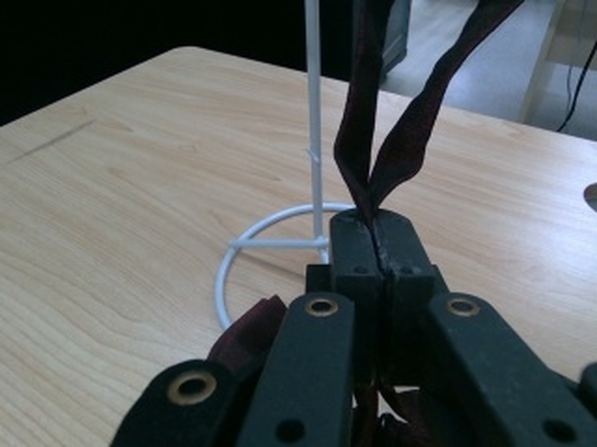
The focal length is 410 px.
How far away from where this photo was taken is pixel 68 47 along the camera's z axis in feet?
3.036

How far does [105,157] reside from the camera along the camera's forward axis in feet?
1.264

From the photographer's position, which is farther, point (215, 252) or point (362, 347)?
point (215, 252)

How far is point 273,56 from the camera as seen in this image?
1449 millimetres

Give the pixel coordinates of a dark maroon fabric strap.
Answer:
(407, 121)

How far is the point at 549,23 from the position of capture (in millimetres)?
1137

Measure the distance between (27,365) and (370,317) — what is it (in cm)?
23.0

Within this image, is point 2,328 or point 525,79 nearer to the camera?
point 2,328

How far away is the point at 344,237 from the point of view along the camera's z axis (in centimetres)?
9.8

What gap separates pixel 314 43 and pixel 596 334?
0.711ft

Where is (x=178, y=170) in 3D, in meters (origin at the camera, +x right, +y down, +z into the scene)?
(-0.103, -0.046, 0.360)

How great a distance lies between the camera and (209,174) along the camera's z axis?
351 millimetres

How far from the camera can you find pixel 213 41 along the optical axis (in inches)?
48.91

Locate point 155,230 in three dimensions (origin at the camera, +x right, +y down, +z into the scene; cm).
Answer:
(-10.3, 0.5, 30.6)

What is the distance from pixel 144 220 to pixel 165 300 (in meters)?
0.083

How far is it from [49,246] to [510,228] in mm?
330

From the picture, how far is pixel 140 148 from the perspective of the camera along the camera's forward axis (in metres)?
0.393

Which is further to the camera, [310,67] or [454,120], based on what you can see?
[454,120]
